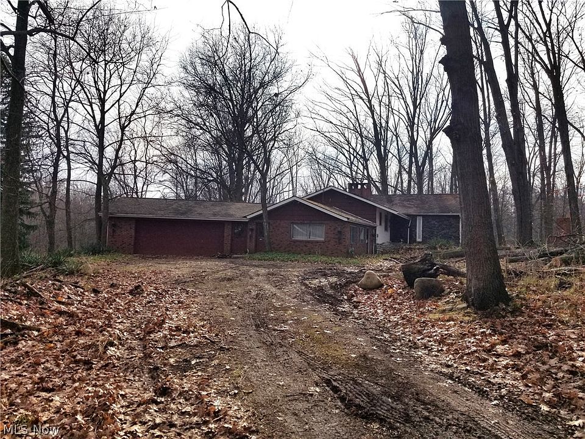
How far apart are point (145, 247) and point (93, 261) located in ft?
28.1

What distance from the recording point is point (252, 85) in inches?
1109

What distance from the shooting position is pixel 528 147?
3325 cm

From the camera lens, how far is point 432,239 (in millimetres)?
32219

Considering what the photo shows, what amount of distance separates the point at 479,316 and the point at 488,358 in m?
1.89

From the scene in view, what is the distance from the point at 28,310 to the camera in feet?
23.9

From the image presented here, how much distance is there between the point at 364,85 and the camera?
120 feet

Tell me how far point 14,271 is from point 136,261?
1066 centimetres

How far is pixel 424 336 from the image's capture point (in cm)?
714

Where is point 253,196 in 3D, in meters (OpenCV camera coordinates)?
(-4.43, -2.69, 46.22)

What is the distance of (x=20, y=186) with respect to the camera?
34.3 feet

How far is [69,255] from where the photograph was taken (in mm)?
18953

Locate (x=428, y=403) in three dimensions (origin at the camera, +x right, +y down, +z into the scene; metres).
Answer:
(1.53, 2.07, 4.54)

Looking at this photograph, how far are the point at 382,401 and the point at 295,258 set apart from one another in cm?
1692

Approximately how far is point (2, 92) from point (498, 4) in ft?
58.3

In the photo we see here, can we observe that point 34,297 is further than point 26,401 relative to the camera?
Yes

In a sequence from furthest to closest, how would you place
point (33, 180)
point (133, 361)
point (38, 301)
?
point (33, 180)
point (38, 301)
point (133, 361)

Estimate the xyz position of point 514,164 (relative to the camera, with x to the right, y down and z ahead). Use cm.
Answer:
(893, -222, 1628)

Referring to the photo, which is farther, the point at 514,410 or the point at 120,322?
the point at 120,322

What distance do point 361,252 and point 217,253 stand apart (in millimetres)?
9424

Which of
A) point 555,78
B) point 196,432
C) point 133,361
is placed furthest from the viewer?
point 555,78

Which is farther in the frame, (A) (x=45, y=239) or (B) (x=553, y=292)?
(A) (x=45, y=239)

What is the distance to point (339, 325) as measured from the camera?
8062 millimetres
